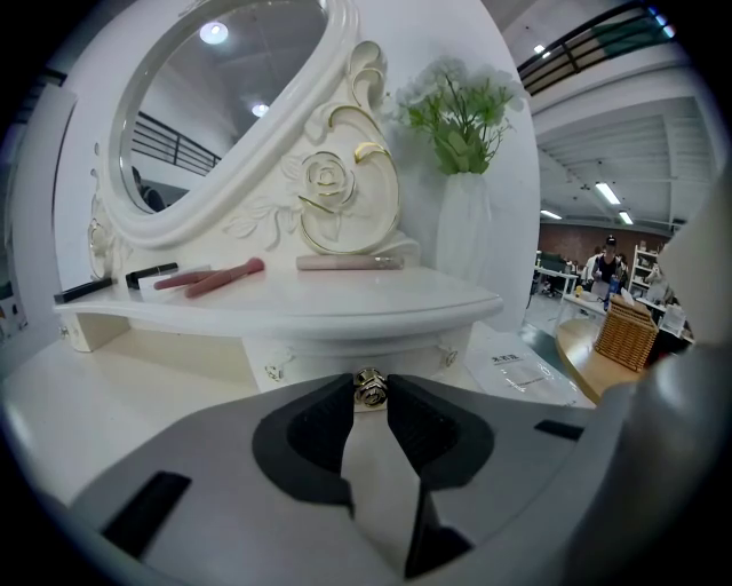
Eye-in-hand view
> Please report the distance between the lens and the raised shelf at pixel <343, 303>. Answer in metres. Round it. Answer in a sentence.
The depth is 0.10 meters.
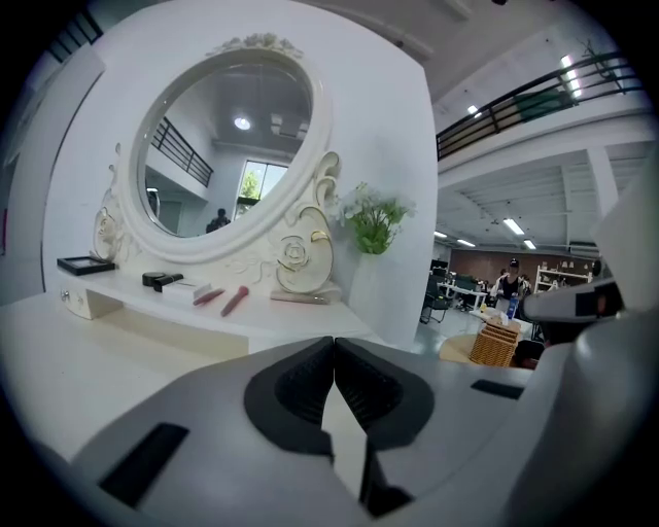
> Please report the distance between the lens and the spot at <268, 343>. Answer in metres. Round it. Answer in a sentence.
The depth is 0.18 meters.
